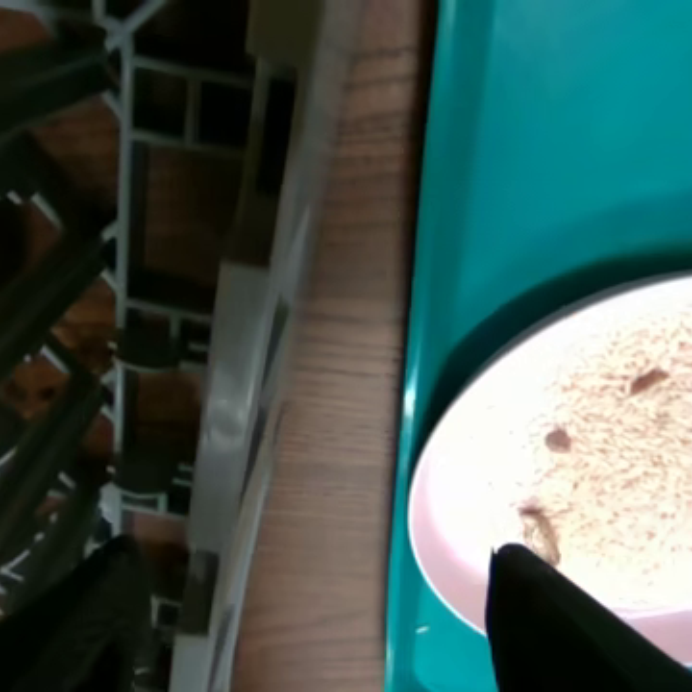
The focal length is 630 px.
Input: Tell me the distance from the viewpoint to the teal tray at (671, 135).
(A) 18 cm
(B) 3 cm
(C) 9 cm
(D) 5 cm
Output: (A)
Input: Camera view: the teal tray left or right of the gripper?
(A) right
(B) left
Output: (A)
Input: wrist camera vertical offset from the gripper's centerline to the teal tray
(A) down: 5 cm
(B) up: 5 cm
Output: (B)
